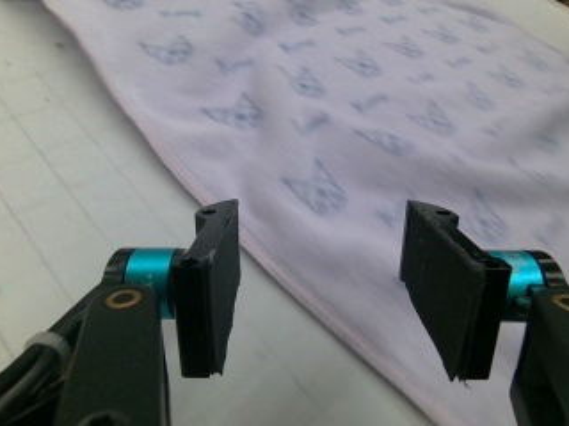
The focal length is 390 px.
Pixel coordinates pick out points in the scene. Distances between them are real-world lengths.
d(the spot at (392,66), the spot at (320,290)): 18.5 cm
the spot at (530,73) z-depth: 30.9 cm
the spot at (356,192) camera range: 18.2 cm
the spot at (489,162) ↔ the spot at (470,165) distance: 1.6 cm
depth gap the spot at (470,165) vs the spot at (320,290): 7.0 cm
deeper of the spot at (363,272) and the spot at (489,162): the spot at (489,162)
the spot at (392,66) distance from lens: 26.3 cm
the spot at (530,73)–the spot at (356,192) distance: 23.3 cm
